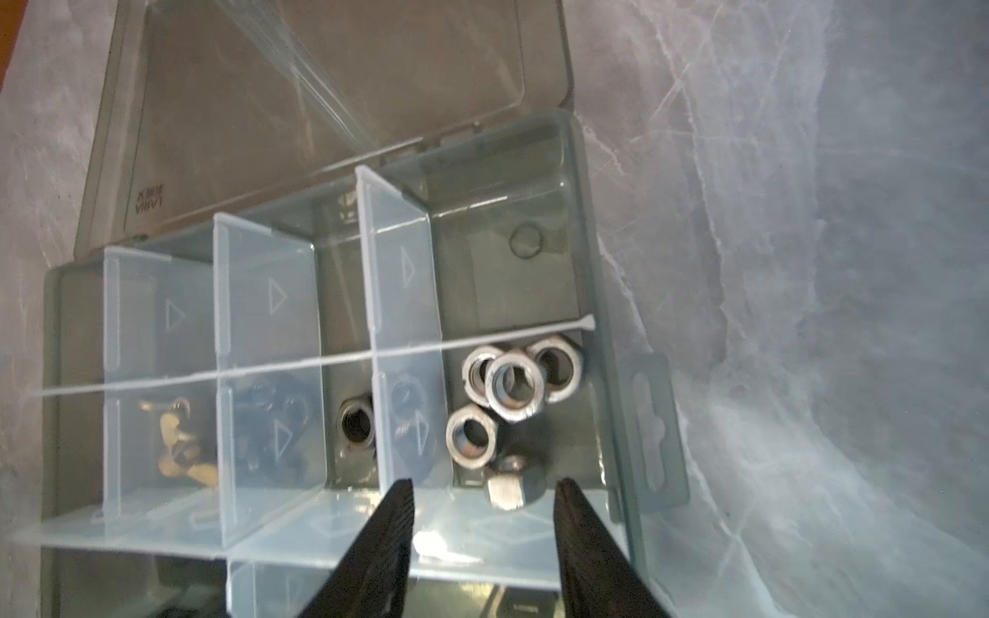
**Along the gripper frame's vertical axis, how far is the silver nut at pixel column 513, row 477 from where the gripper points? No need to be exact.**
0.03 metres down

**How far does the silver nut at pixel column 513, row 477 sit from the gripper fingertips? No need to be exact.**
0.04 metres

